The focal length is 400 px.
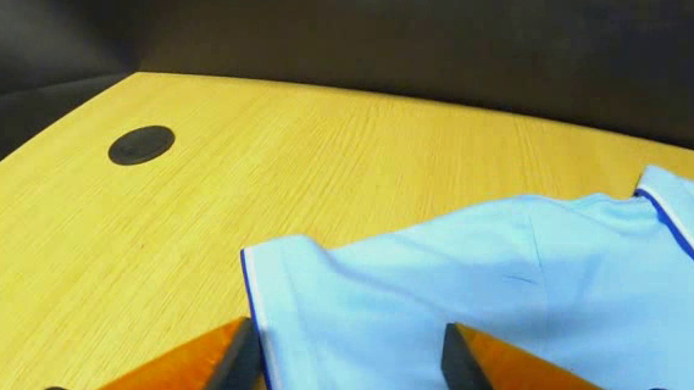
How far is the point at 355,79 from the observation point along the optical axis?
29.6cm

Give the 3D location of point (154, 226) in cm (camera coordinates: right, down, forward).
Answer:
(-9.9, 1.9, 18.2)

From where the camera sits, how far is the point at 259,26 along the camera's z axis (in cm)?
27.7

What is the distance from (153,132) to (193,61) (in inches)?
4.42

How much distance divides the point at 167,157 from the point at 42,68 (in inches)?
11.43

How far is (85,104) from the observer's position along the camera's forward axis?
0.967 feet

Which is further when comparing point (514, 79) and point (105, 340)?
point (514, 79)

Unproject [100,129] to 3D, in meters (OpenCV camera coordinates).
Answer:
(-0.191, -0.054, 0.254)

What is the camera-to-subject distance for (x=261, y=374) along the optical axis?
13.1 centimetres

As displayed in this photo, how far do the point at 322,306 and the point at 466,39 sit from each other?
0.223m

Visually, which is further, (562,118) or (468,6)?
(562,118)

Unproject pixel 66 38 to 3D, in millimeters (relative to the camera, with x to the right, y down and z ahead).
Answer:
(-305, -184, 307)

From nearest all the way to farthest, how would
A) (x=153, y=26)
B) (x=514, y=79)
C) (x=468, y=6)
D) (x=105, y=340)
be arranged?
(x=105, y=340) → (x=468, y=6) → (x=514, y=79) → (x=153, y=26)

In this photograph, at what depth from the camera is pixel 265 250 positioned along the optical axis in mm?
171

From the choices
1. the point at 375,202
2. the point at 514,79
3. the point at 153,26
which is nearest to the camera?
the point at 375,202

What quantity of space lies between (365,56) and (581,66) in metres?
0.166

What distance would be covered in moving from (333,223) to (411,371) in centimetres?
8.9

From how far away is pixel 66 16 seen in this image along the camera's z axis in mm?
290

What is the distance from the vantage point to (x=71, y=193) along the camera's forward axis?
196 mm

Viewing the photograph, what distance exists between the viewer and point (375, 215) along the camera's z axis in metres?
0.196

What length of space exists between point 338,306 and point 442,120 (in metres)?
0.175

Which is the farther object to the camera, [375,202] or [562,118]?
[562,118]

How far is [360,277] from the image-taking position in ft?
0.542
